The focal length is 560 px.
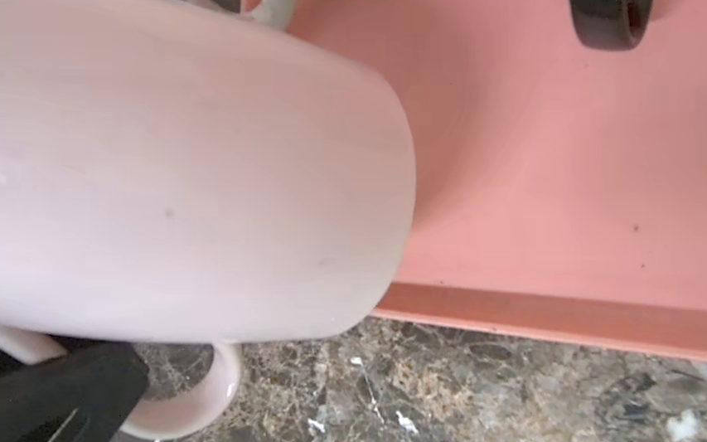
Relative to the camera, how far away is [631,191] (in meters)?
0.160

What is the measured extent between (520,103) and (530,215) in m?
0.035

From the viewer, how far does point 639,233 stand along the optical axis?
158 mm

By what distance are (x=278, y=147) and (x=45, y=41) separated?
4.5 cm

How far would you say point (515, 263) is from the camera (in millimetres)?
180

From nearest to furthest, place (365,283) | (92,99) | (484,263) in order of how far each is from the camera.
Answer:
(92,99) → (365,283) → (484,263)

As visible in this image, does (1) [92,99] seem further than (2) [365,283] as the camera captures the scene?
No

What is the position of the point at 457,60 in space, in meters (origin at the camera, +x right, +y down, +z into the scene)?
(0.038, -0.053, 0.194)

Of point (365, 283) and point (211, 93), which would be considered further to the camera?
point (365, 283)

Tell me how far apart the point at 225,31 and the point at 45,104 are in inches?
1.49

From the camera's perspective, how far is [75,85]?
10.5 cm

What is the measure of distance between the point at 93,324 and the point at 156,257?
0.88 inches

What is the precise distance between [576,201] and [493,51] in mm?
56

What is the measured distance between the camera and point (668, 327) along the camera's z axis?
0.490ft

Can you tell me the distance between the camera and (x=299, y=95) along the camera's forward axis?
12.4 centimetres

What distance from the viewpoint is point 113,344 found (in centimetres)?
14.5

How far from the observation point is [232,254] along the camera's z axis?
119 mm

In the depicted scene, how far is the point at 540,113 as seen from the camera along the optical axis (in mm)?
176

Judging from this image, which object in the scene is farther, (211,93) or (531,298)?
(531,298)

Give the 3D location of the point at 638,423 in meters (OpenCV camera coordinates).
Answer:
(0.085, 0.056, 0.159)

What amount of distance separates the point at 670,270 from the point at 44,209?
0.155m

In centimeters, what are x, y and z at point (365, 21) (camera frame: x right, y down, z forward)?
(0.6, -7.4, 21.7)

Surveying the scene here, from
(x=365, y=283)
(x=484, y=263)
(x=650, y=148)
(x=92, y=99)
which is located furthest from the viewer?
(x=484, y=263)
